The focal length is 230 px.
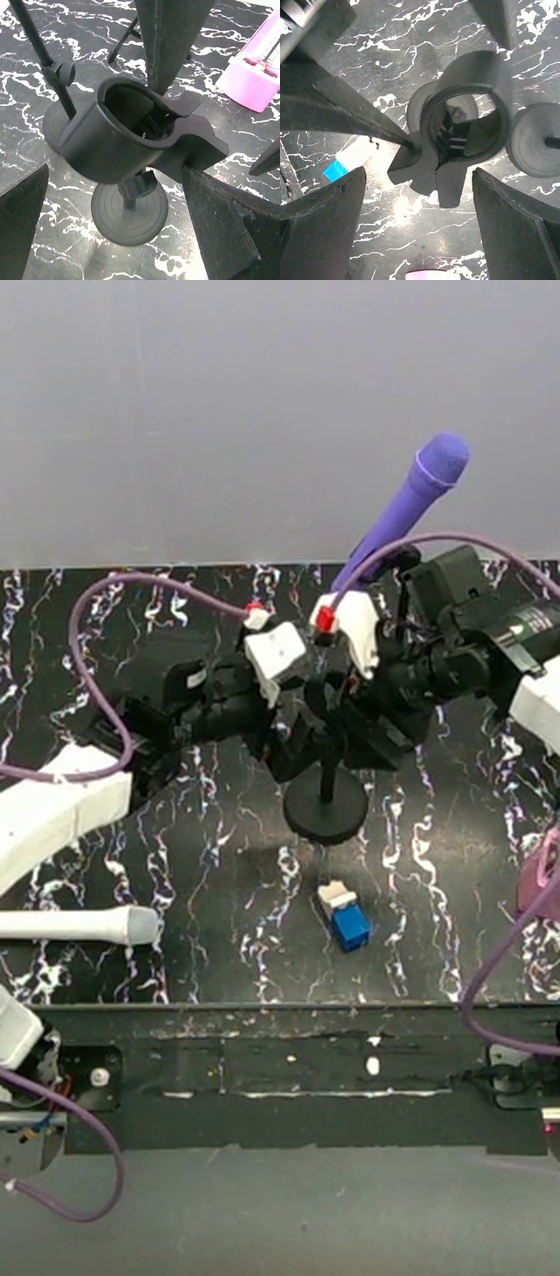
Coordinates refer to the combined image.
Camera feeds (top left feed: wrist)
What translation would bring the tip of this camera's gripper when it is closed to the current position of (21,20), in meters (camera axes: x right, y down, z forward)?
(-0.093, -0.130, 0.052)

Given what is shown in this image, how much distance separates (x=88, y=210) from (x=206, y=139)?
0.792 ft

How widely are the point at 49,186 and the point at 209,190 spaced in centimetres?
28.8

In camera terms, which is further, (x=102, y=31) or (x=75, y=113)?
(x=102, y=31)

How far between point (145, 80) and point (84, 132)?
34.9 cm

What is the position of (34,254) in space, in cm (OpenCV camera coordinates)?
(-14.4, 15.6, 29.6)

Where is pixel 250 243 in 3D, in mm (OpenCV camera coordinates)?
(36, 34, 78)

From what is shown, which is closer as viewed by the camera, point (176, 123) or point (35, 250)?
point (176, 123)

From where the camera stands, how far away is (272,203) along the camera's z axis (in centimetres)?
9.2

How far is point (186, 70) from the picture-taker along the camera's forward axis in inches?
17.54

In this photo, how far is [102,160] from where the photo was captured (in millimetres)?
104

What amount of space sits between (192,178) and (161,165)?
0.029 metres

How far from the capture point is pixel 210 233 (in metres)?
0.107

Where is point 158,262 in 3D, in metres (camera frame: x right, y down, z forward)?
(0.025, 0.161, 0.302)

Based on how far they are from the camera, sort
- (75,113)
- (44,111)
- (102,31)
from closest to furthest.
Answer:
1. (75,113)
2. (44,111)
3. (102,31)

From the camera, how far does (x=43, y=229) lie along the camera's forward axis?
311mm

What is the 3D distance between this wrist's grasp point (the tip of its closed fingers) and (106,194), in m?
0.189

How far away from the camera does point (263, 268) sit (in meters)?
0.074

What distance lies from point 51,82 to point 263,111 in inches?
13.81

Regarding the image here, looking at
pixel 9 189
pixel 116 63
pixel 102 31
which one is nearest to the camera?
pixel 9 189

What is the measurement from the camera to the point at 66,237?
1.011 ft

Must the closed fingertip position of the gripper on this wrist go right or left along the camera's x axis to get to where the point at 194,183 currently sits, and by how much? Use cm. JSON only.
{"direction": "right", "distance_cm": 4.7}

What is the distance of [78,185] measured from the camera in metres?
0.341

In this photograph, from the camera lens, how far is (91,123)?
0.318 feet

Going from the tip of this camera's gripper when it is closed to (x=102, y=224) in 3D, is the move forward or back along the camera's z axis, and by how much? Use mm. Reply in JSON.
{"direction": "forward", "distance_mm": 160}

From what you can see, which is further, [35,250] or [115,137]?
[35,250]

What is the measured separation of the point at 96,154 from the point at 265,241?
6.9 centimetres
